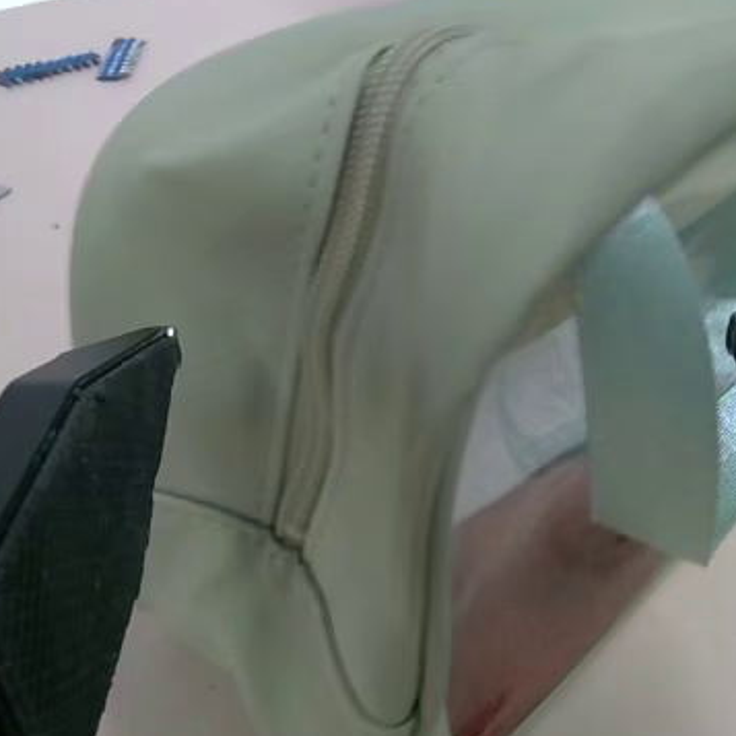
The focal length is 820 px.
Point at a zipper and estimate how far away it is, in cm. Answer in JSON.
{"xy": [388, 81], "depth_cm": 11.1}
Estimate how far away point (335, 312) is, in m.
0.117
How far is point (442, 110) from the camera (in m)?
0.108
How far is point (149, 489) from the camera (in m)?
0.093
